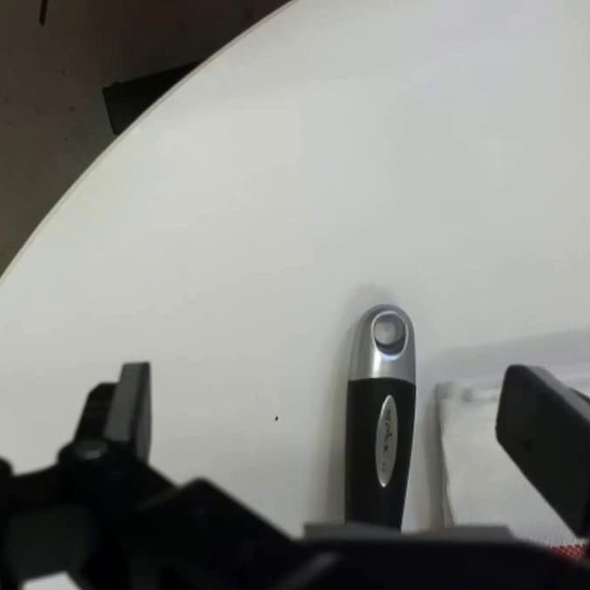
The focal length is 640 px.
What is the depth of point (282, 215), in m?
0.304
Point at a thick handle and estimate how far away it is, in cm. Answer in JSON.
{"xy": [378, 415], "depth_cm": 27.7}
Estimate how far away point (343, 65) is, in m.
0.299
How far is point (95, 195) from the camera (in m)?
0.306
